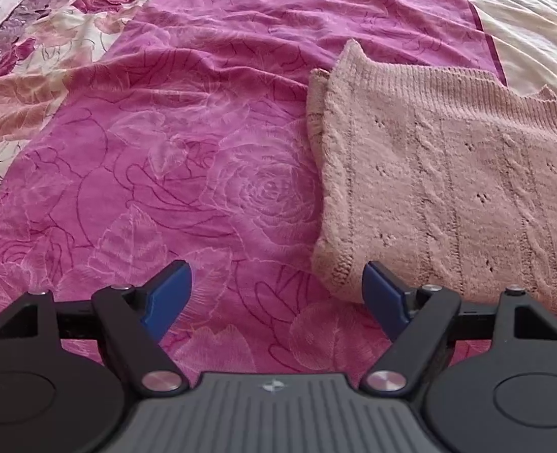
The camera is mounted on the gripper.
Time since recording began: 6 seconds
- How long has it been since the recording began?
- It has been 6 seconds since the recording began.
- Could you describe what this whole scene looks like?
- A folded, cable-knit garment lies on a fabric cover printed with flowers and leaves. The two jaws of a gripper reach in from the bottom of the view, with blue pads on their inner sides. Cream-coloured patterned fabric shows in the upper corners.
- Is the bedspread located at [184, 74] farther from the camera than the spot at pixel [500, 155], or is it the other way around?
- the bedspread located at [184, 74]
- What's the distance to the pink knit sweater located at [479, 186] from the camera position?
- 23.4 centimetres
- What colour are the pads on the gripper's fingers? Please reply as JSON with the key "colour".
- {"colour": "blue"}
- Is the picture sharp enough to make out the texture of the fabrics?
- Yes, it is clear enough to see the knit ribbing and the fine lines of the printed pattern.
